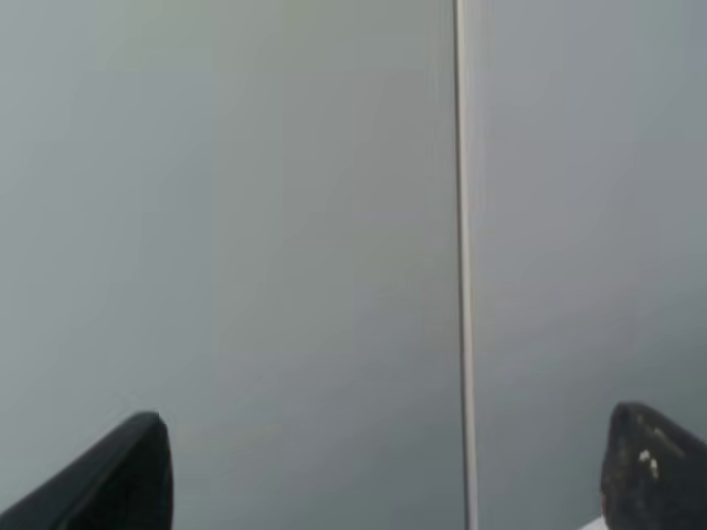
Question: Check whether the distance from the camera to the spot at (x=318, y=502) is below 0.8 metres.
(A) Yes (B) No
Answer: A

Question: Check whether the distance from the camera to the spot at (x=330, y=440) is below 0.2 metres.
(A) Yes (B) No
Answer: B

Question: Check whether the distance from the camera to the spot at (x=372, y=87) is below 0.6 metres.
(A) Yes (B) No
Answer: A

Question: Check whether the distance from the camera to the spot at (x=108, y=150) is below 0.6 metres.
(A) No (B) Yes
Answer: B

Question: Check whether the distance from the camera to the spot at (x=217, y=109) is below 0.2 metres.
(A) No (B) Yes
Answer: A

